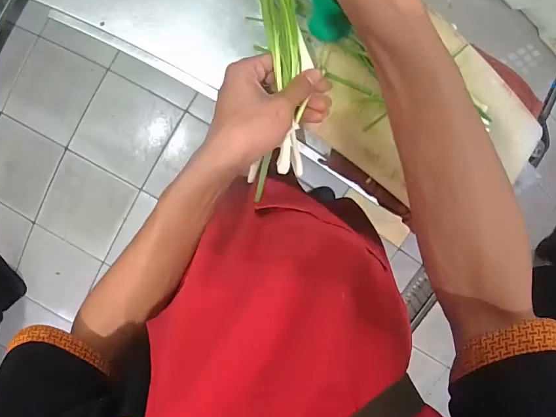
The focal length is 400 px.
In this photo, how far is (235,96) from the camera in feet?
1.09

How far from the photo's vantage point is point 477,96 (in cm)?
46.7

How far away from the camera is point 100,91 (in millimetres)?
1208

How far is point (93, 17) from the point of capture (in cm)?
40.6

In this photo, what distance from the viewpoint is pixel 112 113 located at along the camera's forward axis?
4.005 feet

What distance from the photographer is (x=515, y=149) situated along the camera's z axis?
0.49 metres

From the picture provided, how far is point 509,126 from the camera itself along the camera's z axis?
18.85 inches

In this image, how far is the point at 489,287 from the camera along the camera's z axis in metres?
0.24

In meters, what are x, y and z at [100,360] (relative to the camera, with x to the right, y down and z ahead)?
(-0.154, 0.130, 0.309)

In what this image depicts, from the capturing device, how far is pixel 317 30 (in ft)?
0.80

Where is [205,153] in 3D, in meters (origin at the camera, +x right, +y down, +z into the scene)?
(-0.059, -0.047, 0.330)
